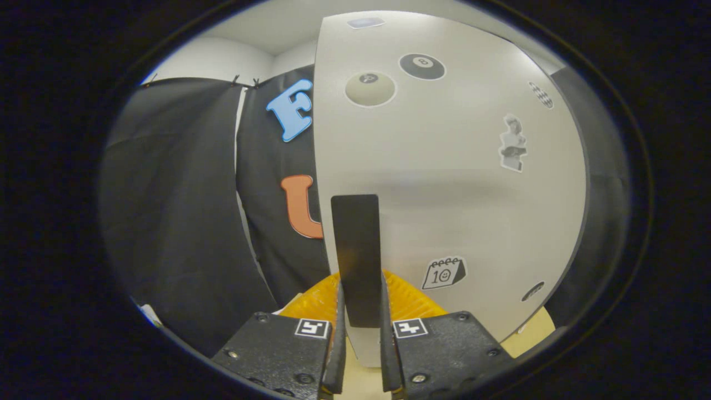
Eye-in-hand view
Measured point to point, the white shoe cabinet door @ (444, 183) and the flat black handle @ (356, 255) are 95 millimeters apart.
The surface at (453, 111) sits 123 millimeters from the camera.
The photo places the flat black handle @ (356, 255) at a depth of 118 millimeters.
Seen from the camera, of the surface at (273, 195) and the white shoe cabinet door @ (444, 183) the further one is the surface at (273, 195).
The z-distance from the camera to the surface at (224, 178) is 760 millimeters.
The surface at (300, 275) sits 843 millimeters from the camera.
Looking at the surface at (315, 207) and the surface at (283, 300), the camera sits closer to the surface at (315, 207).
